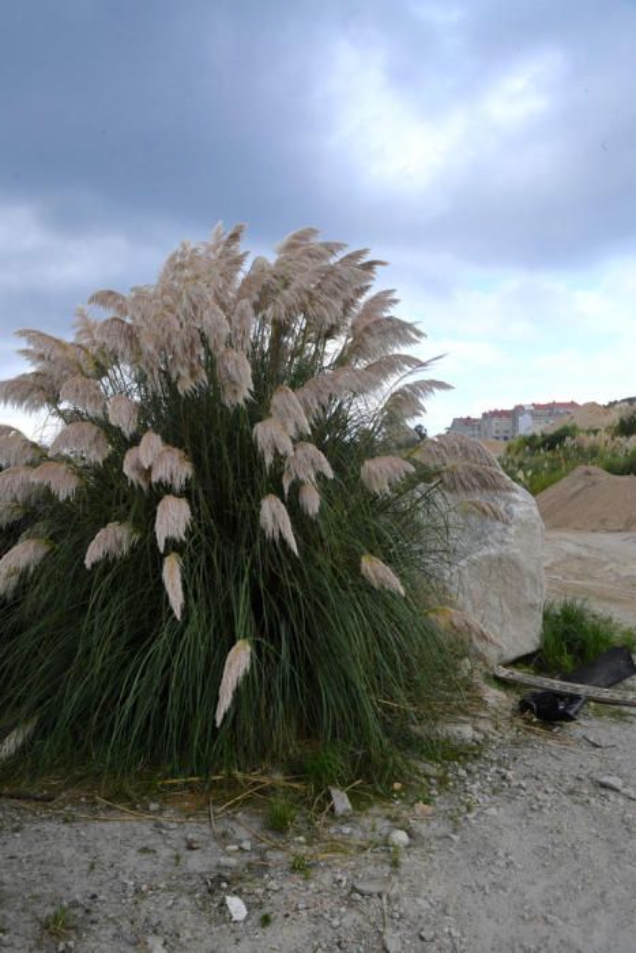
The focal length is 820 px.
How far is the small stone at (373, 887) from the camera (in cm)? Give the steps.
Edge pixels: (351, 887), (390, 887)
True size ≈ 11.8 cm
Size in pixels = 390 - 351 = 39 px
Distance from the camera = focal length × true size / size in pixels = 820 × 11.8 / 39 = 248.1 cm
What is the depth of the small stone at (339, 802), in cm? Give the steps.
Edge pixels: (337, 787), (341, 816)
True size ≈ 11.0 cm
Size in pixels = √((341 - 337)² + (816 - 787)²) = 29 px
Distance from the camera = focal length × true size / size in pixels = 820 × 11.0 / 29 = 311.0 cm
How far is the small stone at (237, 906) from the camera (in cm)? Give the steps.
Edge pixels: (231, 895), (241, 922)
True size ≈ 8.5 cm
Size in pixels = √((241 - 231)² + (922 - 895)²) = 29 px
Distance from the camera = focal length × true size / size in pixels = 820 × 8.5 / 29 = 240.3 cm
